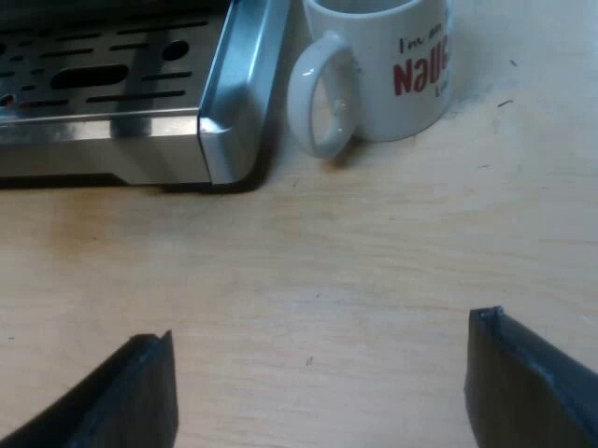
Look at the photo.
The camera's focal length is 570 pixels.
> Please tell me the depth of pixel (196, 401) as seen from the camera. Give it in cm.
29.7 cm
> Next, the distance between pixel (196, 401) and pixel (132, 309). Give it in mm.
74 mm
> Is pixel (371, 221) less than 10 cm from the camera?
no
